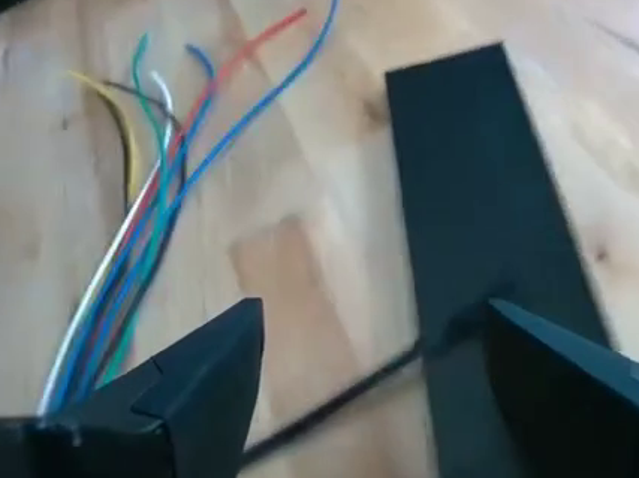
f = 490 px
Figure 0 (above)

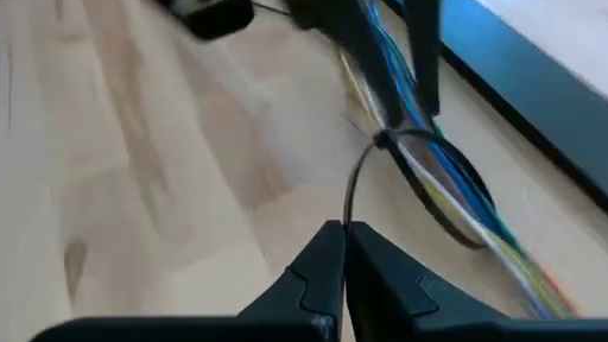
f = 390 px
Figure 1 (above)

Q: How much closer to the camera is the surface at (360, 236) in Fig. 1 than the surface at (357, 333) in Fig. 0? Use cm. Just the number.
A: 6.4
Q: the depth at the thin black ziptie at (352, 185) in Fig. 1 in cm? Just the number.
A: 20.0
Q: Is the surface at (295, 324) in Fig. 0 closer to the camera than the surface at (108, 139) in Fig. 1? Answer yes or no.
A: Yes
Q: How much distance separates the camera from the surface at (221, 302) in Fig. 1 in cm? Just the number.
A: 17.0
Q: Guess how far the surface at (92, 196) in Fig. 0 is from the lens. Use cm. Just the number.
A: 24.0
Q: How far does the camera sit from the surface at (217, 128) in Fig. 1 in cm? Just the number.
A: 23.6
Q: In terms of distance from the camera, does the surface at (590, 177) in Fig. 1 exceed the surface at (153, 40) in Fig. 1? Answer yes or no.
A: No
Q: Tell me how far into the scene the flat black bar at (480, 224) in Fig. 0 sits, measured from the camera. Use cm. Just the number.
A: 16.0
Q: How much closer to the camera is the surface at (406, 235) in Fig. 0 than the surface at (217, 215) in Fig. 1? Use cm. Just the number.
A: 3.0
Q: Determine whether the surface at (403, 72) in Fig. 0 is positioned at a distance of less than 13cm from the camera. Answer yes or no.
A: No
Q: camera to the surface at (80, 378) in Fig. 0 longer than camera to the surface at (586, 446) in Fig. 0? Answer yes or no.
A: Yes
